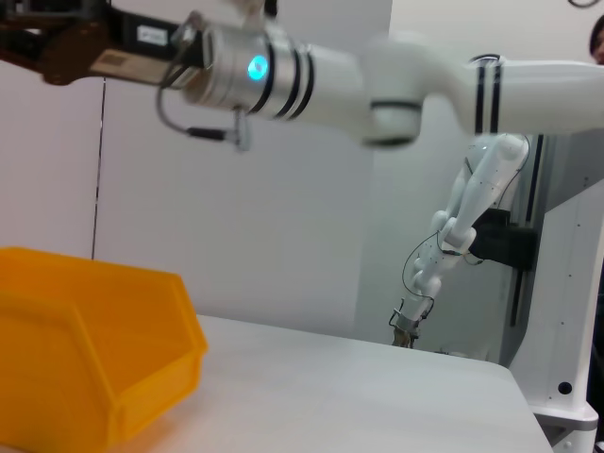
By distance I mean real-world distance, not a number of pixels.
The distance from the spot at column 158, row 291 to the spot at column 558, row 193 is 166 centimetres.
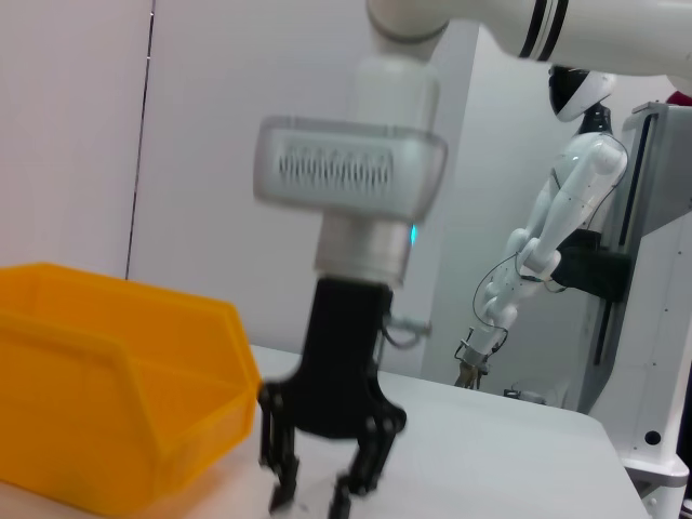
The distance from the spot at column 487, row 398 to the spot at column 361, row 473 is 39 centimetres.
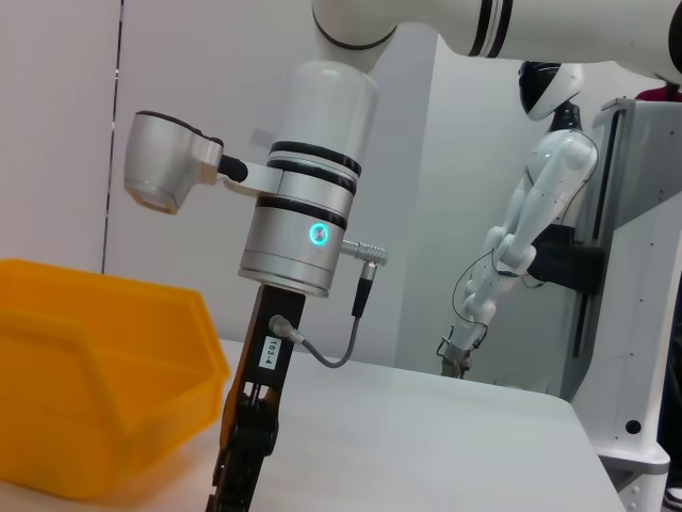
The distance from the spot at column 134, row 321 to the spot at column 622, row 163 is 168 centimetres.
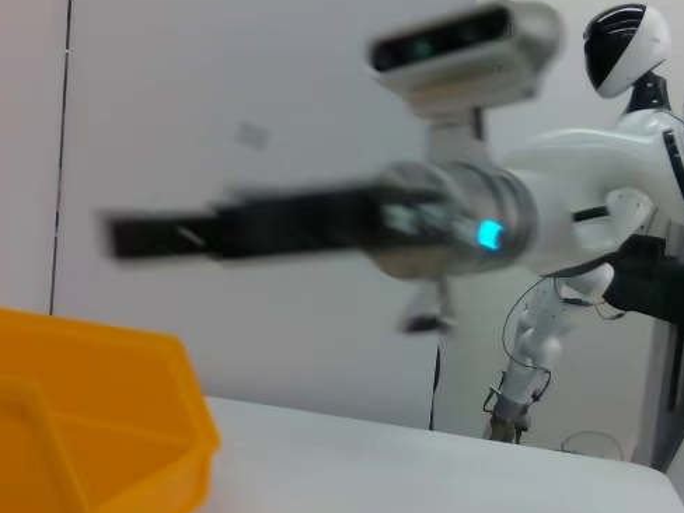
The distance from the spot at column 58, row 142 to the spot at column 523, row 411 is 137 centimetres.
